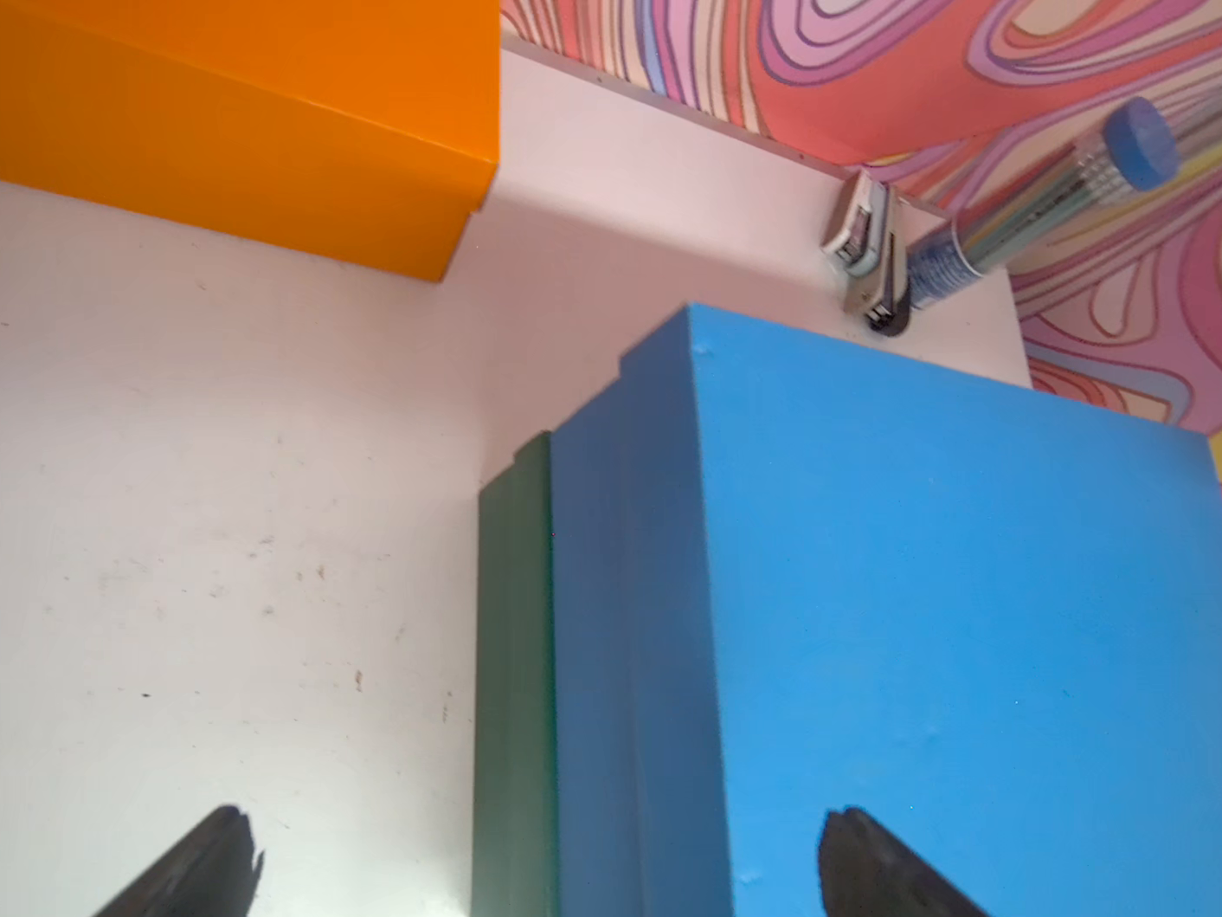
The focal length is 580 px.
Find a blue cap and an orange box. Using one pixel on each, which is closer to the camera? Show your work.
Blue cap: pixel (1141, 142), depth: about 43.8 cm
Orange box: pixel (299, 124), depth: about 28.6 cm
Compare the depths: 28.6 < 43.8
Closer to the camera: orange box
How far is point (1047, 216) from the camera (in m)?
0.497
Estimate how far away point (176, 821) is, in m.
0.297
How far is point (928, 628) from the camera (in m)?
0.194
